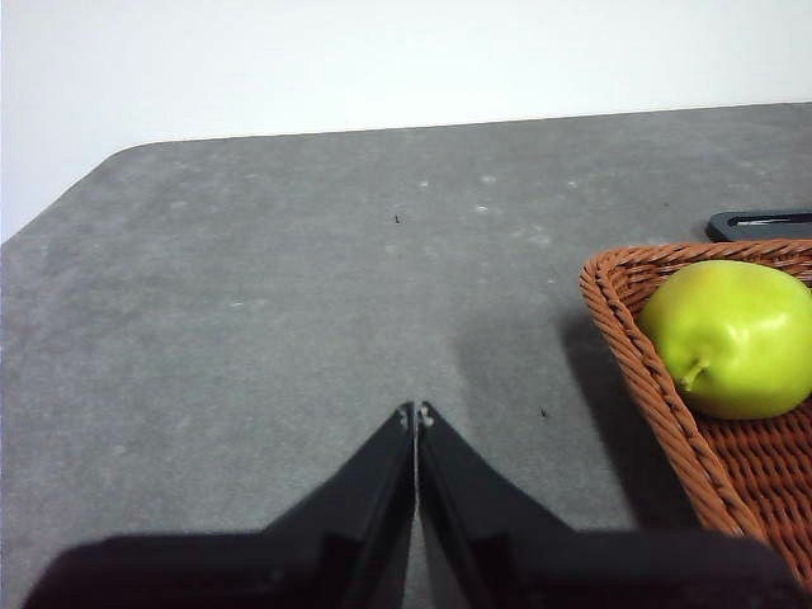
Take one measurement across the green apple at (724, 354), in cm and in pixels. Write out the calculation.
True size ≈ 7.0 cm
Endpoints: (724, 260), (724, 418)
Apparent size = 418 - 260 = 158 px
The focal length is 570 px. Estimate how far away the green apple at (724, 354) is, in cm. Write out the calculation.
Distance from the camera = focal length · true size / apparent size = 570 · 7.0 / 158 = 25.3 cm
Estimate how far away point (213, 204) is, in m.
0.553
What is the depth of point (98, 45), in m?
0.652
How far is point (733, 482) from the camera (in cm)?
24.2
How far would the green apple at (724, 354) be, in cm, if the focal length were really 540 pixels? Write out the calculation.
Distance from the camera = focal length · true size / apparent size = 540 · 7.0 / 158 = 23.9 cm
